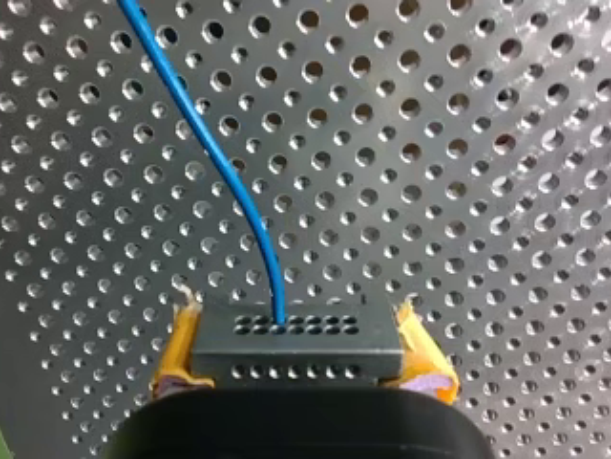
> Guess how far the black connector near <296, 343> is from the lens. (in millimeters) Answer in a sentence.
The distance from the camera to the black connector near <296, 343> is 111 mm.
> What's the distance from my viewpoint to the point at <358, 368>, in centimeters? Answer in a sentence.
The point at <358, 368> has a depth from the camera of 11.1 cm.
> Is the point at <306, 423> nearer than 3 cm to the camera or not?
no
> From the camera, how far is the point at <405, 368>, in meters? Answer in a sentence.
In camera coordinates, the point at <405, 368> has a depth of 0.113 m.
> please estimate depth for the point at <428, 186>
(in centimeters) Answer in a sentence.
The range from the camera to the point at <428, 186> is 26.8 cm.
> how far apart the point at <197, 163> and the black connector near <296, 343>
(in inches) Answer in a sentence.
The direct distance between the point at <197, 163> and the black connector near <296, 343> works out to 6.9 in.
